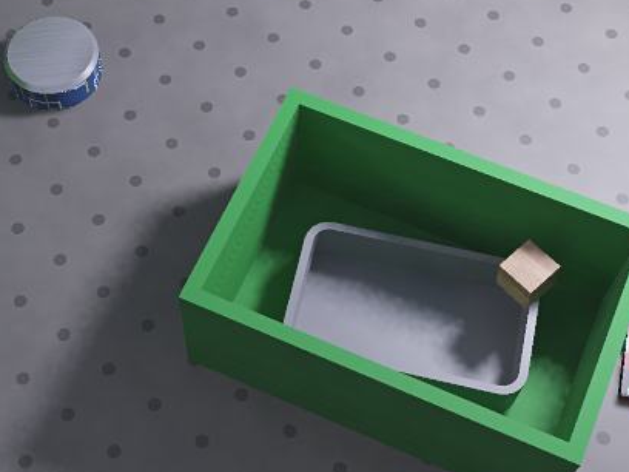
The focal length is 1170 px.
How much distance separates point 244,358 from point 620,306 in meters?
0.277

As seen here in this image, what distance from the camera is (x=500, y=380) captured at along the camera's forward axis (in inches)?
36.95

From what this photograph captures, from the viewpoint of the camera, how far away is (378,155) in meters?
0.933

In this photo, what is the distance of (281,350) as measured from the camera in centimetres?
84.2

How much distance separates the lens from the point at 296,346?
32.37 inches

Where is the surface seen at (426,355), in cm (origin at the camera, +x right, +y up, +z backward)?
(9.0, -9.6, -94.6)

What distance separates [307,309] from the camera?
0.961 m

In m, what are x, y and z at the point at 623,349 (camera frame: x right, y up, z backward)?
(0.250, -0.092, -0.961)

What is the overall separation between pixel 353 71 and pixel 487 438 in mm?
401

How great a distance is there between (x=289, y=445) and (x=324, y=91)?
13.19 inches

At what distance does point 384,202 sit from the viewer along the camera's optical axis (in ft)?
3.252

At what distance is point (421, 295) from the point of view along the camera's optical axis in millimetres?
971

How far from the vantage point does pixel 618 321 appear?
0.841 metres

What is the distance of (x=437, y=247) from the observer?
94.6 cm

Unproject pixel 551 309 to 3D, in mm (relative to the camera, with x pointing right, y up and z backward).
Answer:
(194, -60, -973)
